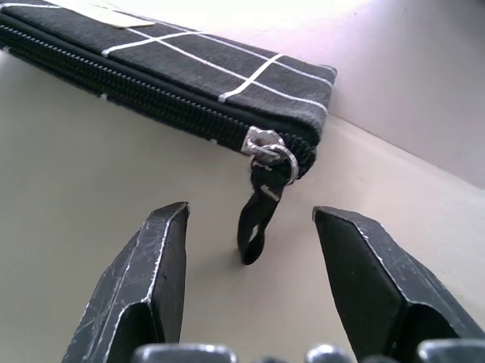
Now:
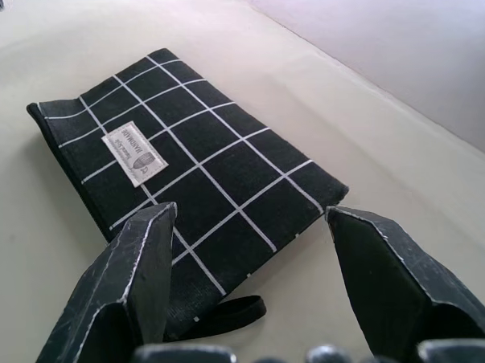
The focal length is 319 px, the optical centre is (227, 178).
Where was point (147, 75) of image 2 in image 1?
out of view
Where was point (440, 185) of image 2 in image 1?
[364, 199]
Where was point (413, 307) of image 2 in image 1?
on the gripper
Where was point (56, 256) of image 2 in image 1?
out of view
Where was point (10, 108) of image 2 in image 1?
out of view
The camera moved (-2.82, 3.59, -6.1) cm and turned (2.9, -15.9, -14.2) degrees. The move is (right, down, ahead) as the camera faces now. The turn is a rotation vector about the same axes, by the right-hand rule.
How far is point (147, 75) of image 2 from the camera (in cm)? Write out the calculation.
Same point in image 1: out of view, so can't triangulate
Depth: about 26.6 cm
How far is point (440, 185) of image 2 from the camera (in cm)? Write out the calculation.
Same point in image 1: (364, 199)
Lens distortion: small
Without the rotation = (364, 199) rotated by (-2.9, 15.9, 14.2) degrees = (473, 272)
Disparity in y = 272 - 185 = 87 px
Pixels from centre = 272 - 178 = 94 px
Depth = (focal length * move down - pixels from centre * move ahead) / disparity = (319 * 3.59 - 94 * (-6.1)) / 87 = (1145.21 - (-573.4)) / 87 = 1718.61 / 87 = 19.8 cm
